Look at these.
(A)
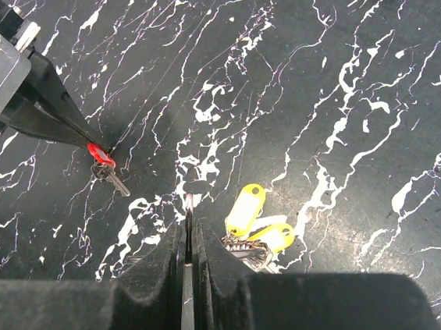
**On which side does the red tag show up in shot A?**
Left.

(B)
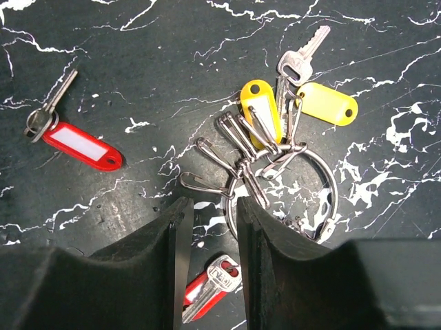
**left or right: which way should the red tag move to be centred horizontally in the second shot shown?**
Right.

